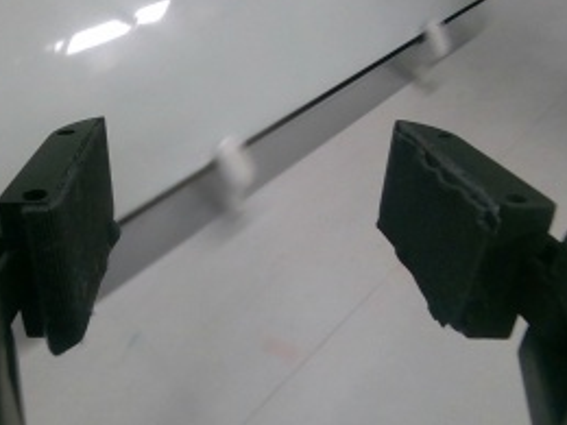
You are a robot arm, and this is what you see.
<question>Assess if pixel (384, 345) is at a larger distance from the camera than pixel (136, 40). True or false?</question>
<answer>true</answer>
<question>Assess if pixel (68, 386) is at a larger distance from the camera than pixel (445, 375). True or false?</question>
<answer>false</answer>
<question>Assess if pixel (308, 262) is at a larger distance from the camera than pixel (258, 365). True or false?</question>
<answer>true</answer>
<question>How far does the camera sit from pixel (430, 384)? Round it.</question>
<answer>20 centimeters</answer>
